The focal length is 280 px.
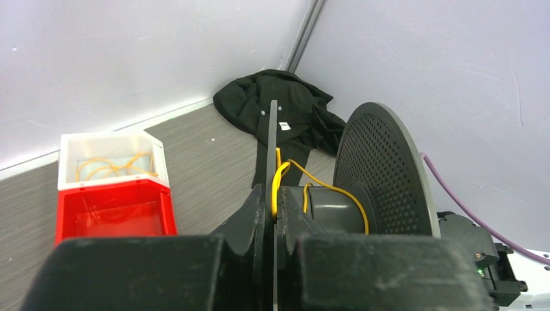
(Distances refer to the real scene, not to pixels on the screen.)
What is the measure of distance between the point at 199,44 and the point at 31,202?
46.5cm

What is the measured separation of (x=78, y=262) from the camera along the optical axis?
31mm

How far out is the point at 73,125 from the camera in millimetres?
584

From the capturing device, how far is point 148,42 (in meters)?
0.561

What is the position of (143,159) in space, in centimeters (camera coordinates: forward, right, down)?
(62.5, -29.4, 0.4)

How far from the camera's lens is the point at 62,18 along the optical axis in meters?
0.431

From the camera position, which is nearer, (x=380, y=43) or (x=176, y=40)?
(x=176, y=40)

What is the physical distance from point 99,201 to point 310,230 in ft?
1.795

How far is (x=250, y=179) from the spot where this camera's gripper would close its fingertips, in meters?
0.541

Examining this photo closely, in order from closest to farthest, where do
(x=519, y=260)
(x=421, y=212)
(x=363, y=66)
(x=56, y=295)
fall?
(x=56, y=295) → (x=421, y=212) → (x=519, y=260) → (x=363, y=66)

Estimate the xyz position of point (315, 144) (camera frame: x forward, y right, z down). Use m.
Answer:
(0.780, 0.113, -0.036)

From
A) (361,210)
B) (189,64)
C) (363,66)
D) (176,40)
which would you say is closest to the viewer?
(361,210)

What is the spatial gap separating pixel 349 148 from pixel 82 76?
0.542 m

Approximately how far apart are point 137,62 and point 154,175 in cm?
23.9

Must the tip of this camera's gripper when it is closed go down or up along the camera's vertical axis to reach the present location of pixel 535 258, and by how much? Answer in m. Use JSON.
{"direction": "down", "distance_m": 0.110}

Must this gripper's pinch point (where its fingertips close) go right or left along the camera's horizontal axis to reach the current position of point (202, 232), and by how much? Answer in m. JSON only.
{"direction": "left", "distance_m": 0.147}

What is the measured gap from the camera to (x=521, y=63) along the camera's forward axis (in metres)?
0.565

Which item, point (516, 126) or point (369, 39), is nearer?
point (516, 126)

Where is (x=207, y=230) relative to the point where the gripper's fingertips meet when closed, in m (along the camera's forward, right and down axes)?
(0.432, -0.137, 0.135)

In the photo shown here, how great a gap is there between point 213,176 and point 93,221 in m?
0.252

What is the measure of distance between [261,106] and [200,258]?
77.4 centimetres

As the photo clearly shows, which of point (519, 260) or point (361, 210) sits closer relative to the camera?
point (361, 210)

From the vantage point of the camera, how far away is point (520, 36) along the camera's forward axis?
55.1cm

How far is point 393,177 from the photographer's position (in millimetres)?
139

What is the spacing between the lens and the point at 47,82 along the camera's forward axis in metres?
0.485

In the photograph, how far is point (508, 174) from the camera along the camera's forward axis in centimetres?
66.1

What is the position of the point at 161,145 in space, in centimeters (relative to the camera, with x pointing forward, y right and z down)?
(62.2, -25.1, -2.6)
